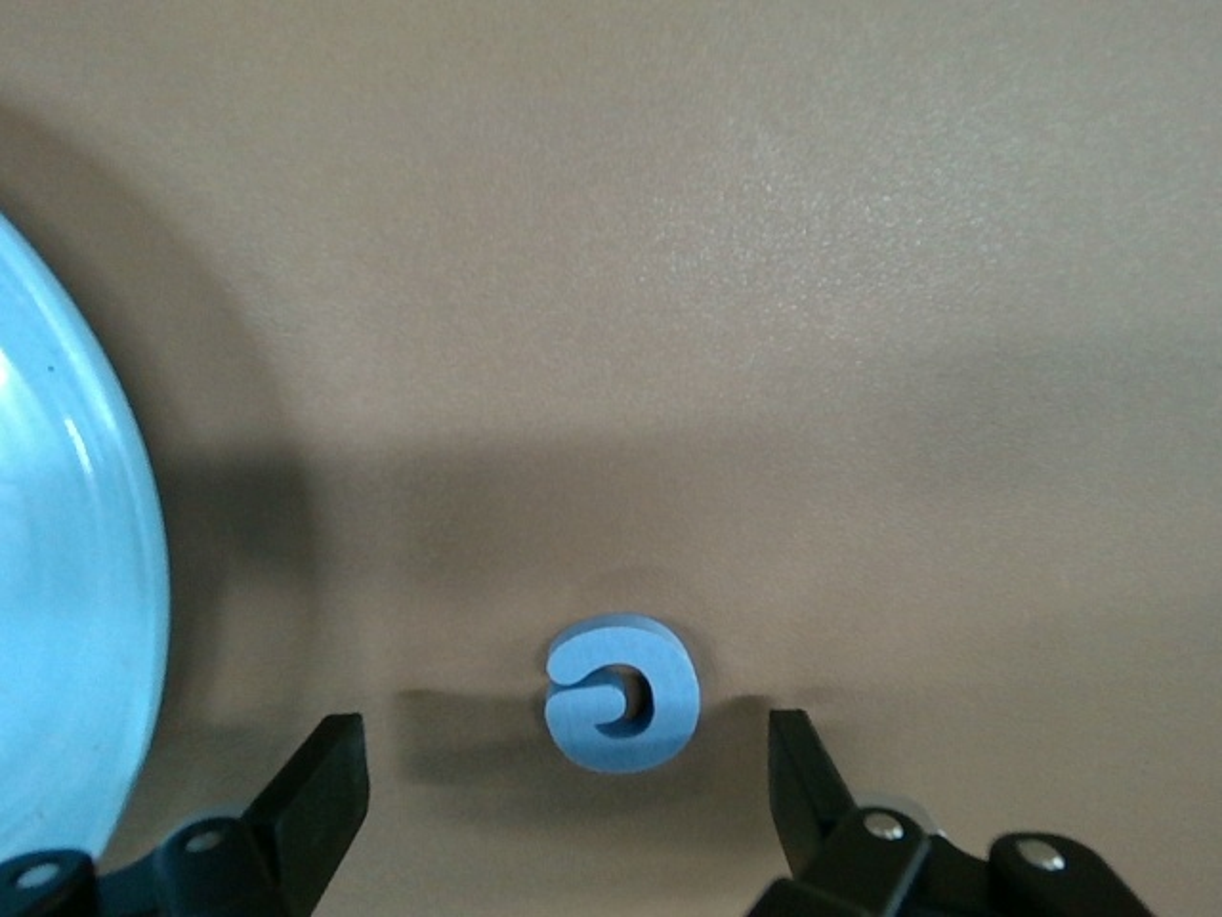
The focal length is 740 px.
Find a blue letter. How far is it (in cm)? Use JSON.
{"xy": [625, 694], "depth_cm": 15.1}
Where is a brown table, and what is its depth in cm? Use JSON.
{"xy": [764, 287], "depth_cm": 14.4}
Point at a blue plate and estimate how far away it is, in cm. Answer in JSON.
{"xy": [67, 612], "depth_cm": 14.7}
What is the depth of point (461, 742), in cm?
15.7
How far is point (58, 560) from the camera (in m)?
0.146
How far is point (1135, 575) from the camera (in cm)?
14.9
